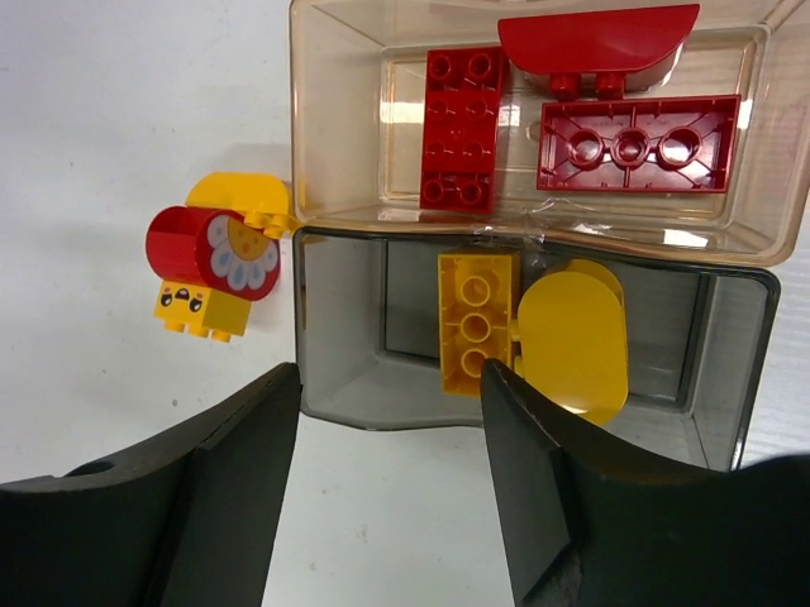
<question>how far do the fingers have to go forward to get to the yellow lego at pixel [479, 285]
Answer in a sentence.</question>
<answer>Moving straight along its axis, the tool tip reaches the level of the yellow lego at pixel [479, 285] after 62 millimeters.</answer>
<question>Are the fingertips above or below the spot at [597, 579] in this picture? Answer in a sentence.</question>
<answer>The fingertips appear above the spot at [597, 579] in the picture.</answer>
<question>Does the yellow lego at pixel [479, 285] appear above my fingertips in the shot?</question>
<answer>Yes.</answer>
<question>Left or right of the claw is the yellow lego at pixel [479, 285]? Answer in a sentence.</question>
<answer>The lateral correction needed for the yellow lego at pixel [479, 285] is to the right.</answer>
